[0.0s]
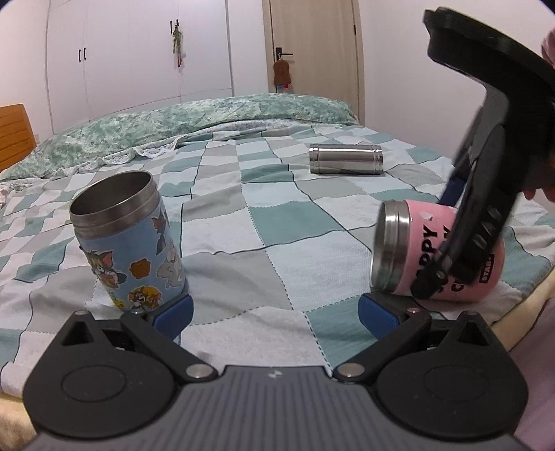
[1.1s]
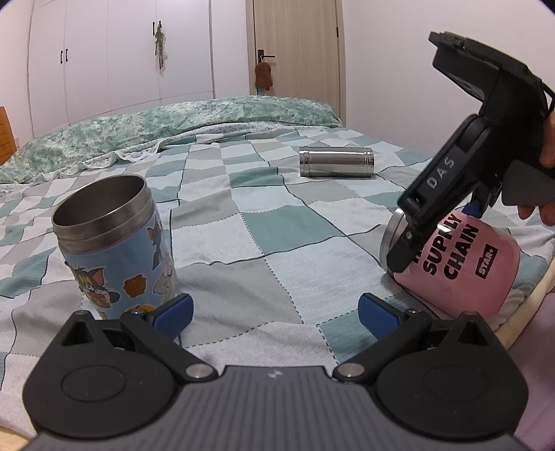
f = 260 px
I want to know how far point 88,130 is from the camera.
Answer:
0.824 meters
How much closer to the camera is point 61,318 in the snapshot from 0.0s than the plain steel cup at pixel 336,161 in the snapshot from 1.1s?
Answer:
0.287 meters
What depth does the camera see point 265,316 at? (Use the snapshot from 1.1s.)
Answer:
0.183 meters
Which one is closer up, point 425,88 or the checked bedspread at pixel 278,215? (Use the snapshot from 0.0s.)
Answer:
The checked bedspread at pixel 278,215
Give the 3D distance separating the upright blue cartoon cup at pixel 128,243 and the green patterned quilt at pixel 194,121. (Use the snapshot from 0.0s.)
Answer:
0.838 meters
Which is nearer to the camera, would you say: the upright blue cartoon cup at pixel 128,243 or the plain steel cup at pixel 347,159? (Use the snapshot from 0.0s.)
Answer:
The upright blue cartoon cup
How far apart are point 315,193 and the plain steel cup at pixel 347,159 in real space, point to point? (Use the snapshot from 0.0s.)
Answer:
0.126 meters
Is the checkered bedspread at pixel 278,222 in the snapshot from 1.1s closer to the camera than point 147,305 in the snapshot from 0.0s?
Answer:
No
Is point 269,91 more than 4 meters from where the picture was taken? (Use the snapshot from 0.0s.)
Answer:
No
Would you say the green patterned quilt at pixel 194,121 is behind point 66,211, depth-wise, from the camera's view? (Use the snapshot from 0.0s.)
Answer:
Yes
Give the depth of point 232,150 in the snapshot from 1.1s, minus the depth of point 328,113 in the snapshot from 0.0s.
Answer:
-0.270 meters
